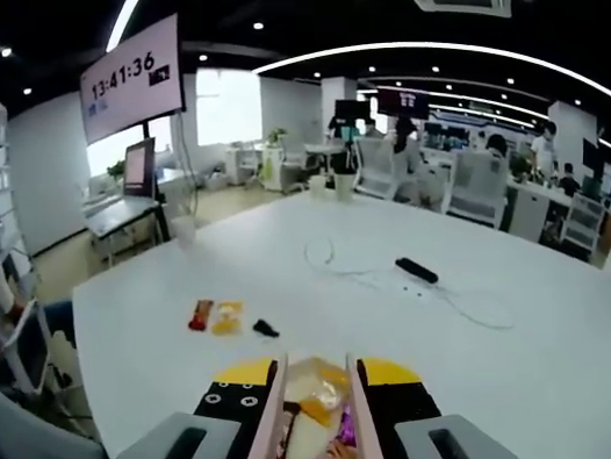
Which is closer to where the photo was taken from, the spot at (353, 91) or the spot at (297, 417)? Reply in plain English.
Between the spot at (297, 417) and the spot at (353, 91), the nearer to the camera turns out to be the spot at (297, 417).
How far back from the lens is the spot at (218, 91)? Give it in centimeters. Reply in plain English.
The picture puts the spot at (218, 91) at a depth of 442cm.
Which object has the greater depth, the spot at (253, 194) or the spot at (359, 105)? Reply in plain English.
Looking at the spot at (253, 194) and the spot at (359, 105), the one further back is the spot at (253, 194).
